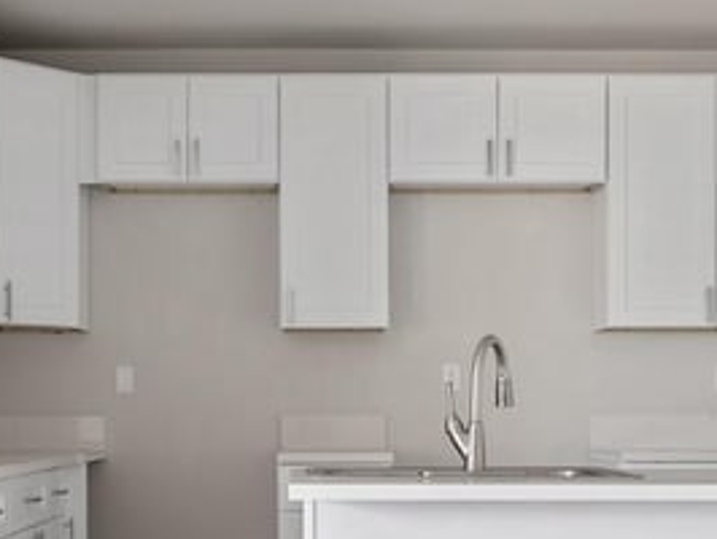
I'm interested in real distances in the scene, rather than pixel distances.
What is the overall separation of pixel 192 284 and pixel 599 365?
1.79 m

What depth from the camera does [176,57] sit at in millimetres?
5898

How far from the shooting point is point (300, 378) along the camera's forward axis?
584 centimetres

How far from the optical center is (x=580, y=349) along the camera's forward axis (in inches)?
233

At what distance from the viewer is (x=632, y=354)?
591 cm

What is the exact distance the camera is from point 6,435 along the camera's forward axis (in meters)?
5.77

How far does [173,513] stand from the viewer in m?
5.78

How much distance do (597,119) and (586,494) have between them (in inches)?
114

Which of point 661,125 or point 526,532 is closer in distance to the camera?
point 526,532

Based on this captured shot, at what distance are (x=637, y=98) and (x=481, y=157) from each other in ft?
2.25

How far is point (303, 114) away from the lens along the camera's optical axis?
18.4 feet

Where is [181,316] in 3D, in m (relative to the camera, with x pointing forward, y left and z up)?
(5.85, 0.76, -0.20)

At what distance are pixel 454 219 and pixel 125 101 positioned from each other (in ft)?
4.83

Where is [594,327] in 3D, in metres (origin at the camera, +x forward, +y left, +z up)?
(5.89, -1.01, -0.25)

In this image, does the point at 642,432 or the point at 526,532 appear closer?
the point at 526,532

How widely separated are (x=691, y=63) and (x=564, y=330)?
127 cm

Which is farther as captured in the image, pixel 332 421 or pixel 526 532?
pixel 332 421

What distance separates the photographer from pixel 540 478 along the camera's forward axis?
10.6 ft

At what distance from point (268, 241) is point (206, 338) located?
0.50 meters

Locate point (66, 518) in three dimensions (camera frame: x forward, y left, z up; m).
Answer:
(5.09, 1.11, -0.94)

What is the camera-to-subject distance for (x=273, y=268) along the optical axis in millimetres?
5876
